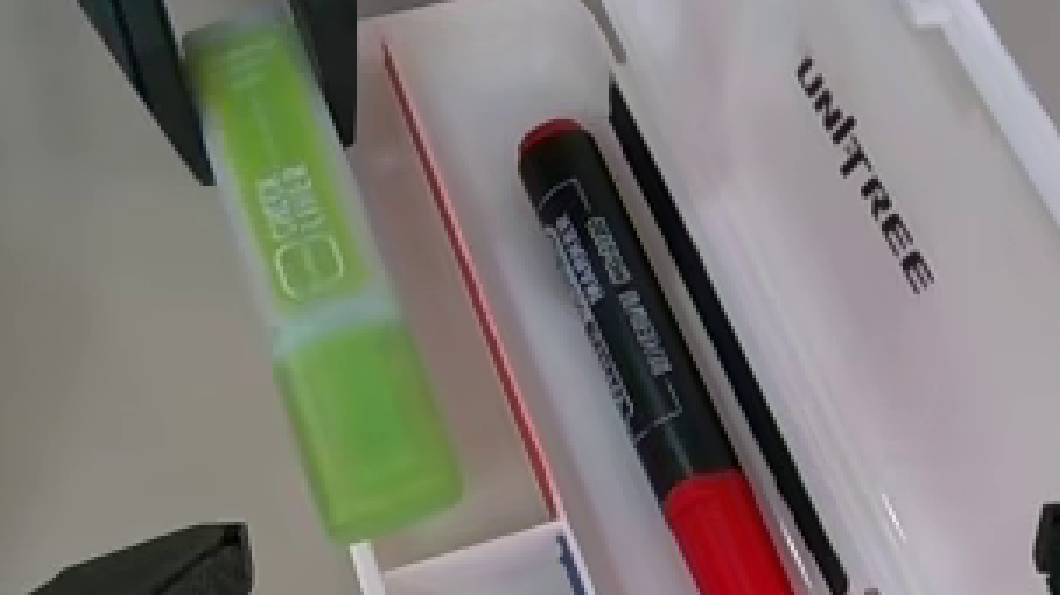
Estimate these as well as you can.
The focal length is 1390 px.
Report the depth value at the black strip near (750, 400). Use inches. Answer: About 11.1 in.
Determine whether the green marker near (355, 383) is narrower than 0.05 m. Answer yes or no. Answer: Yes
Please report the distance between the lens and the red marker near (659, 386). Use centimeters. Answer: 27.4 cm or so.
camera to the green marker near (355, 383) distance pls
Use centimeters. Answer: Approximately 24.1 cm.
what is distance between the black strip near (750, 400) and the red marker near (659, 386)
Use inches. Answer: Best guess: 0.8 in.
